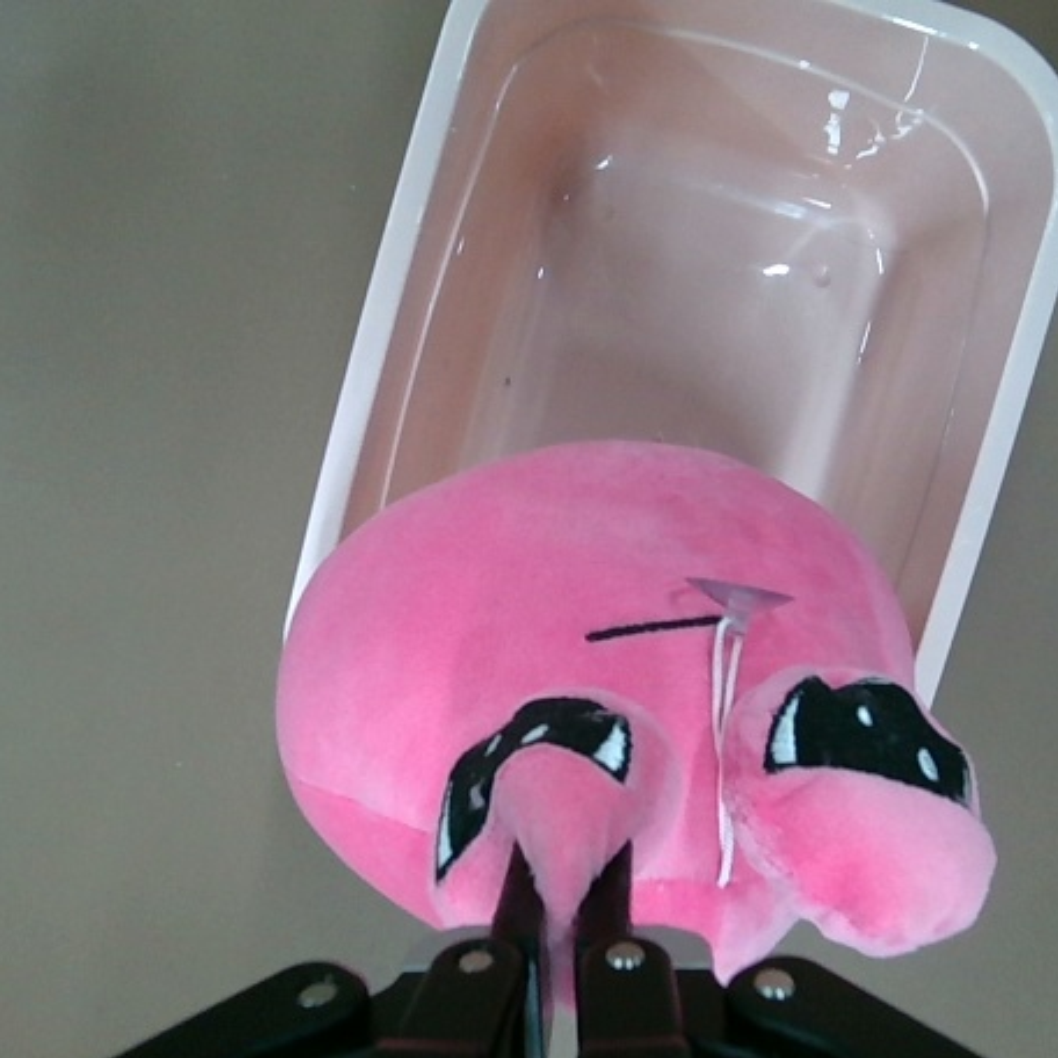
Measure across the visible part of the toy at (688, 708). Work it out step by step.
Real size ≈ 15.7 cm
Opposite edges: (288, 638), (962, 757)
Size in pixels = sqrt((962 - 288)^2 + (757 - 638)^2) = 684 px
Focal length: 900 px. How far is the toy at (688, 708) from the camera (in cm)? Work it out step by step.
Distance = focal length * real size / size in pixels = 900 * 15.7 / 684 = 20.7 cm
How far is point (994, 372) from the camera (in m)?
0.33
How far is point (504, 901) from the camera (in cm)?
13.7
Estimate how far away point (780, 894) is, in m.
0.16
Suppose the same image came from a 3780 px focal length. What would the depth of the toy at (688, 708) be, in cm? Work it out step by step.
Distance = focal length * real size / size in pixels = 3780 * 15.7 / 684 = 86.8 cm
